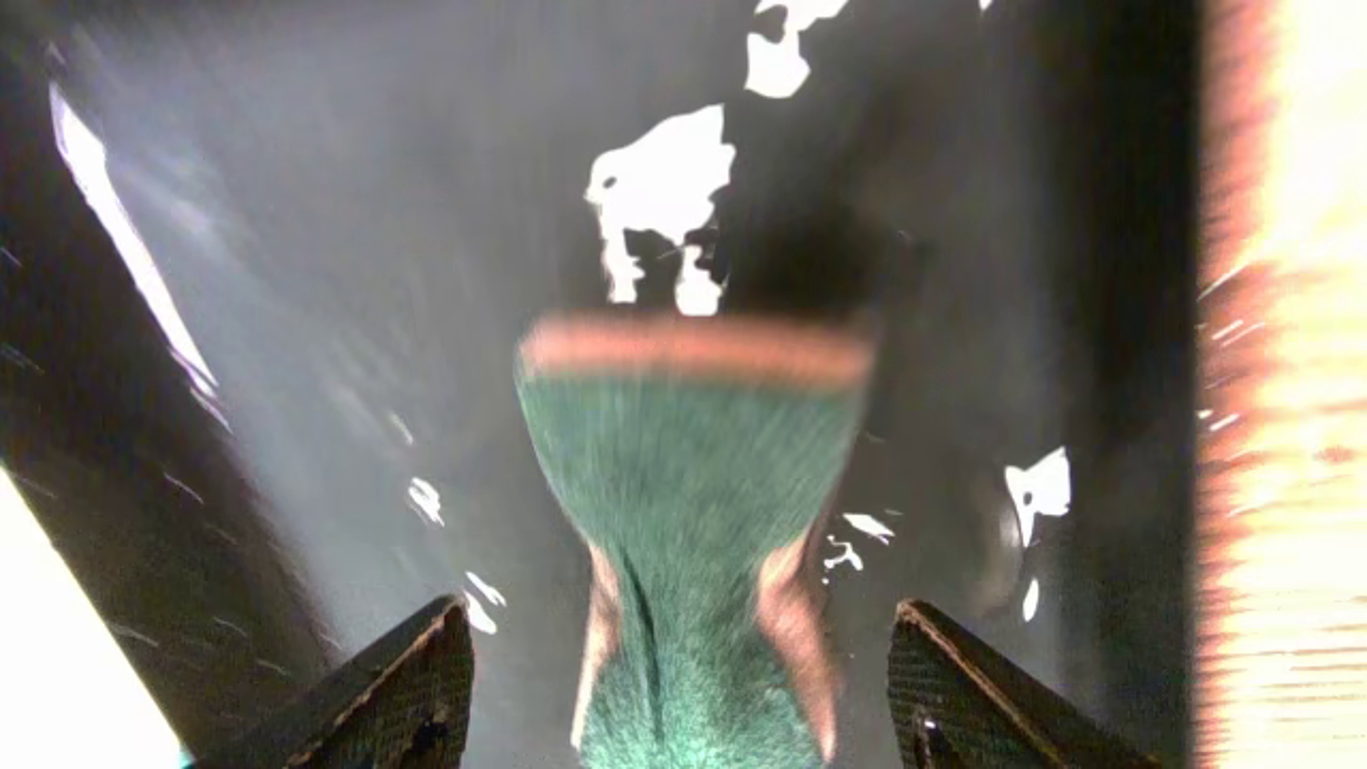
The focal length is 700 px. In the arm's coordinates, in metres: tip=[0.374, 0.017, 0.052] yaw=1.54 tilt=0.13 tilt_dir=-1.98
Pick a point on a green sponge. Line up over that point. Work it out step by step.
Green sponge: at (695, 513)
Where the gripper would land: (691, 554)
Error right in the image ≈ 0.001 m
Error up in the image ≈ 0.007 m
Image right, in the arm's axes = (cos(yaw), sin(yaw)) = (cos(1.54), sin(1.54)) = (0.031, 1.000)
Image up, in the arm's axes = (-sin(yaw), cos(yaw)) = (-1.000, 0.031)
Move = error right × image right + error up × image up = 0.001 × (0.031, 1.000) + 0.007 × (-1.000, 0.031) = (-0.007, 0.001) m
New position = tip + move = (0.374, 0.017) + (-0.007, 0.001) = (0.367, 0.018) m
Length of the move = √((-0.007)² + 0.001²) = 0.007 m
Lined up to begin with (within 0.02 m)? 0.007 < 0.02, so yes
